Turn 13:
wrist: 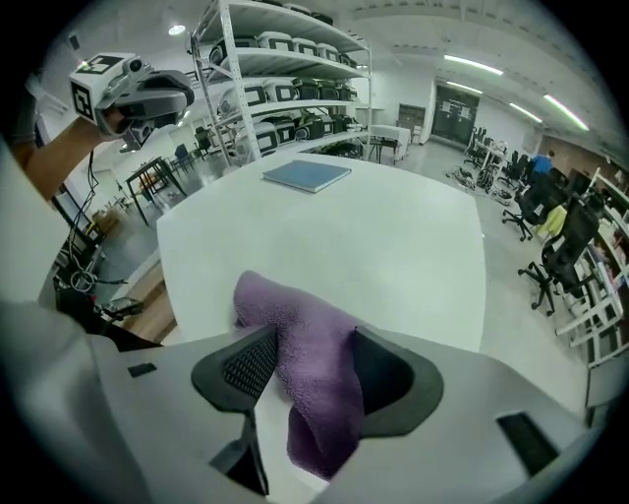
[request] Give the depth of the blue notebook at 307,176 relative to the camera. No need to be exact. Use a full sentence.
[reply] The depth of the blue notebook at 307,176 is 14 in.
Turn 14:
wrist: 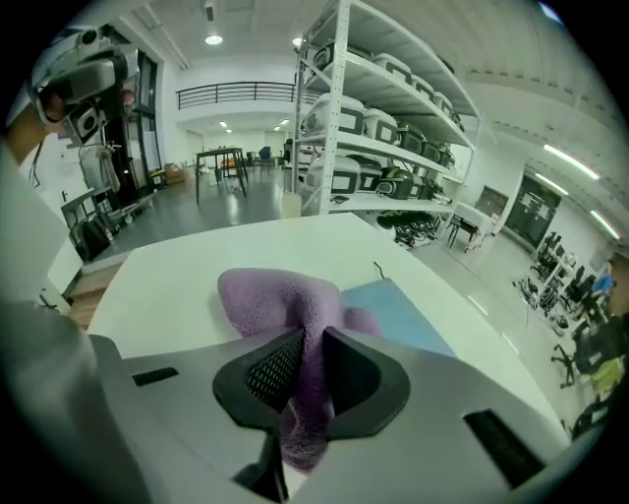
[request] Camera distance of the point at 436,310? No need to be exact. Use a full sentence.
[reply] Looking through the camera, the point at 436,310 is about 7 in away.
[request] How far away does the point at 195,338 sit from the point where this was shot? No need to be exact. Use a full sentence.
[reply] From the look of it, the point at 195,338 is 5 in from the camera.
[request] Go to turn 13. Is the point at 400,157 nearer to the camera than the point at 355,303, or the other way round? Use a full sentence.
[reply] Depth-wise, of the point at 355,303 and the point at 400,157, the nearer is the point at 355,303.
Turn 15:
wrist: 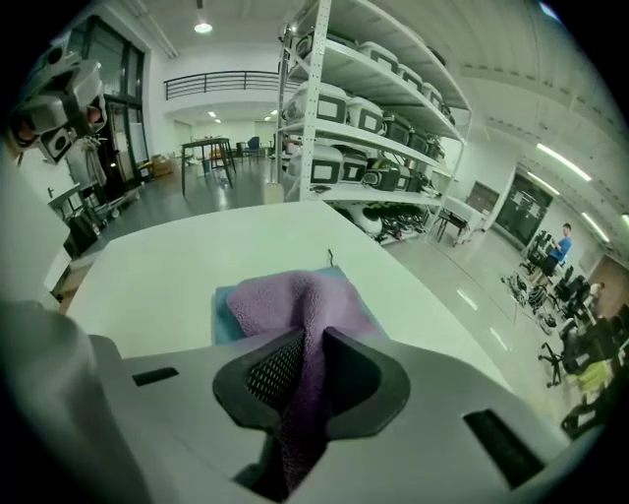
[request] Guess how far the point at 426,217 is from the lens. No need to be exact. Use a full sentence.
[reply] The camera is separated from the point at 426,217 by 74 in.
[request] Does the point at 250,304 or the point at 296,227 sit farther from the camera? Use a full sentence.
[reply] When the point at 250,304 and the point at 296,227 are compared by camera distance, the farther is the point at 296,227.
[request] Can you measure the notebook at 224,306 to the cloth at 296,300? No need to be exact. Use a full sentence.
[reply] As the crow flies, the notebook at 224,306 to the cloth at 296,300 is 3 in.
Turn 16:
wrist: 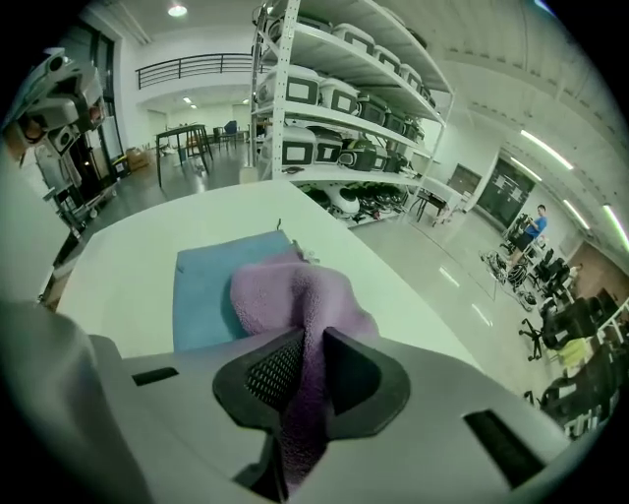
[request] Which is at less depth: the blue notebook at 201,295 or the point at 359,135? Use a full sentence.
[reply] Between the blue notebook at 201,295 and the point at 359,135, the one more in the foreground is the blue notebook at 201,295.
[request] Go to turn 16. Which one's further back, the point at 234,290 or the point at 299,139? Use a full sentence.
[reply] Depth comparison of the point at 234,290 and the point at 299,139: the farther is the point at 299,139.
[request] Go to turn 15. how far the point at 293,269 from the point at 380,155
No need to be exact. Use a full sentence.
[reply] In the real scene, the point at 293,269 and the point at 380,155 are separated by 160 in, point to point.
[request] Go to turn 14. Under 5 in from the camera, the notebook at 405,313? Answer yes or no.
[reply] no
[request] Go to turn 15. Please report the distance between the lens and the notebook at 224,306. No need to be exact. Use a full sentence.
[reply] The distance from the camera to the notebook at 224,306 comes out to 5 in.
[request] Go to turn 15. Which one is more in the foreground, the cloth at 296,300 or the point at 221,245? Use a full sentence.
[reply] Of the two, the cloth at 296,300 and the point at 221,245, the one nearest the camera is the cloth at 296,300.
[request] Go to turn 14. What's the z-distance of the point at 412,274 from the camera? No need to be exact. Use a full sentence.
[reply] The range from the camera to the point at 412,274 is 9 in.
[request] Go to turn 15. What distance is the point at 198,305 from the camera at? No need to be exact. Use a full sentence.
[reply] The depth at the point at 198,305 is 5 in.
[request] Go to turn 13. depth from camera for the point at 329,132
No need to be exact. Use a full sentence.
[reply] The camera sees the point at 329,132 at a depth of 60 in.
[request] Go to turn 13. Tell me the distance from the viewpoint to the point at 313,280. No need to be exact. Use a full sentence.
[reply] In camera coordinates, the point at 313,280 has a depth of 7 in.
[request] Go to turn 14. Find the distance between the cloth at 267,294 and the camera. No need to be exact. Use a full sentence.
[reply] The cloth at 267,294 appears at a camera distance of 5 in.
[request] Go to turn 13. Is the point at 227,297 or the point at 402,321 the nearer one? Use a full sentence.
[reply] Between the point at 227,297 and the point at 402,321, the one closer to the camera is the point at 402,321.
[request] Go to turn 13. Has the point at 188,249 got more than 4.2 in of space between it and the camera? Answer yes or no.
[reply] yes
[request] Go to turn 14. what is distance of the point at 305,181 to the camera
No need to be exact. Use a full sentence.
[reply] The point at 305,181 sits 39 in from the camera.
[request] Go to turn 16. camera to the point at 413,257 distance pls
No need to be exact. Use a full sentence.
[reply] The point at 413,257 lies at roughly 59 in from the camera.
